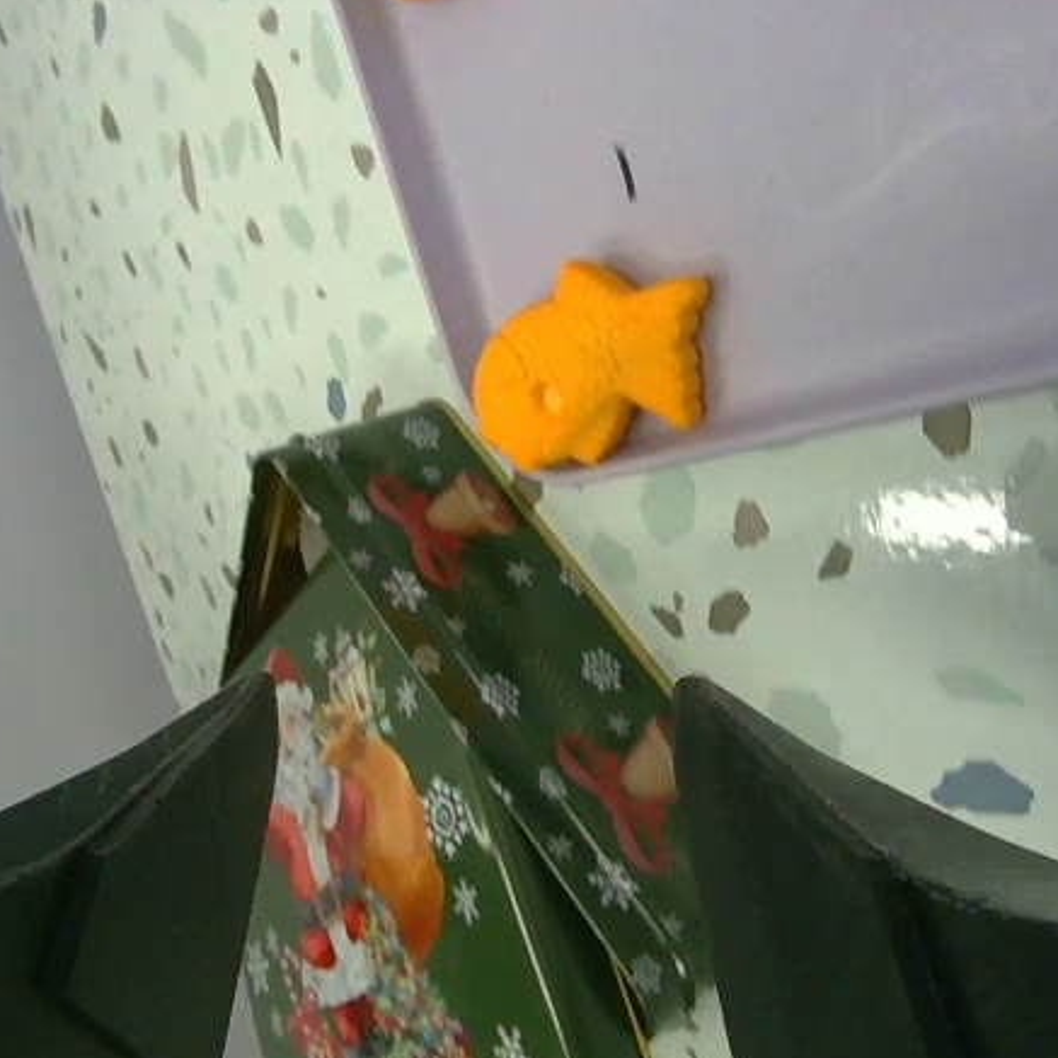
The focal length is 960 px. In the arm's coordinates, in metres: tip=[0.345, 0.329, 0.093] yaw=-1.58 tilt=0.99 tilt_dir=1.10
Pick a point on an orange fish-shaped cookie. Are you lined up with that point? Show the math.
Orange fish-shaped cookie: pixel (594, 354)
Where the gripper would land if it went straight down: (793, 563)
Offset right in the picture ≈ -0.040 m
Offset up in the picture ≈ 0.037 m
Picture right, in the arm's axes = (cos(yaw), sin(yaw)) = (cos(-1.58), sin(-1.58)) = (-0.009, -1.000)
Picture up, in the arm's axes = (-sin(yaw), cos(yaw)) = (1.000, -0.009)
Move = offset right · picture right + offset up · picture up = -0.040 · (-0.009, -1.000) + 0.037 · (1.000, -0.009) = (0.037, 0.040) m
Goal = tip + move = (0.345, 0.329) + (0.037, 0.040) = (0.382, 0.369) m
Distance to move = √(0.037² + 0.040²) = 0.054 m
Lined up (within 0.02 m)? 0.054 ≥ 0.02, so no
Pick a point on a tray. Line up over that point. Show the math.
Tray: pixel (950, 197)
Where the gripper would land if it went straight down: (793, 563)
Offset right in the picture ≈ 0.019 m
Offset up in the picture ≈ 0.070 m
Picture right, in the arm's axes = (cos(yaw), sin(yaw)) = (cos(-1.58), sin(-1.58)) = (-0.009, -1.000)
Picture up, in the arm's axes = (-sin(yaw), cos(yaw)) = (1.000, -0.009)
Move = offset right · picture right + offset up · picture up = 0.019 · (-0.009, -1.000) + 0.070 · (1.000, -0.009) = (0.070, -0.020) m
Goal = tip + move = (0.345, 0.329) + (0.070, -0.020) = (0.415, 0.309) m
Distance to move = √(0.070² + (-0.020)²) = 0.073 m
Lined up already (within 0.02 m)? 0.073 ≥ 0.02, so no
